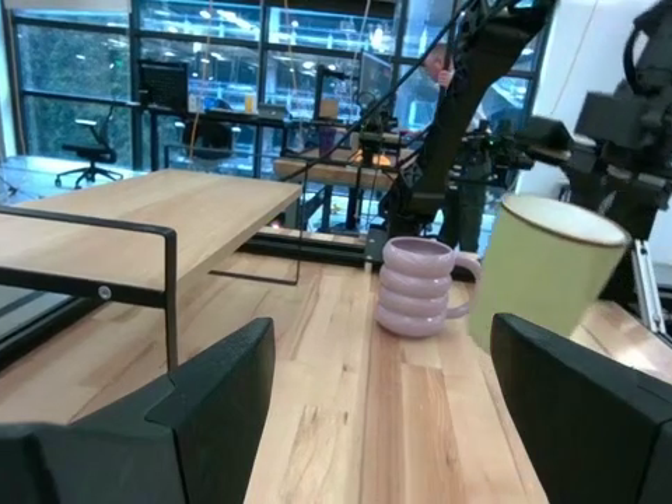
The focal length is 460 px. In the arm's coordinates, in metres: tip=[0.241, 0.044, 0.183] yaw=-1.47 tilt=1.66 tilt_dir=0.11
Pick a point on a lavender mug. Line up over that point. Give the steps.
Lavender mug: at (413, 310)
Spot straight below the gripper: below the image
Error right in the image ≈ 0.090 m
Error up in the image ≈ 0.399 m
Image right, in the arm's axes = (cos(yaw), sin(yaw)) = (cos(-1.47), sin(-1.47)) = (0.101, -0.995)
Image up, in the arm's axes = (-sin(yaw), cos(yaw)) = (0.995, 0.101)
Move = error right · image right + error up · image up = 0.090 · (0.101, -0.995) + 0.399 · (0.995, 0.101) = (0.406, -0.049) m
Goal = tip + move = (0.241, 0.044) + (0.406, -0.049) = (0.647, -0.005) m
Distance to move = √(0.406² + (-0.049)²) = 0.409 m
Lined up before moving (within 0.02 m)? 0.409 ≥ 0.02, so no
